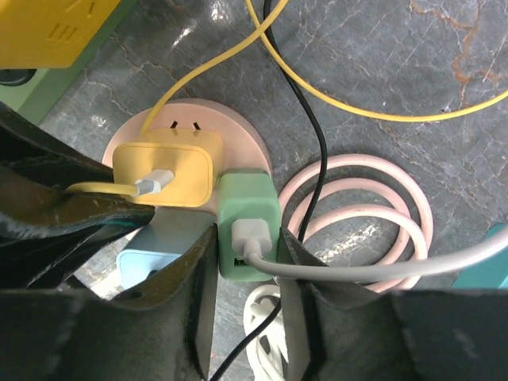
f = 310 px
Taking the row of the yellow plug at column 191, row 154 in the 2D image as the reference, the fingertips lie below it.
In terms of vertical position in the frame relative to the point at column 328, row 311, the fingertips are further up.
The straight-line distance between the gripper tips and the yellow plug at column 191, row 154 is 4.8cm.
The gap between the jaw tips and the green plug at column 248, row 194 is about 2.6cm.
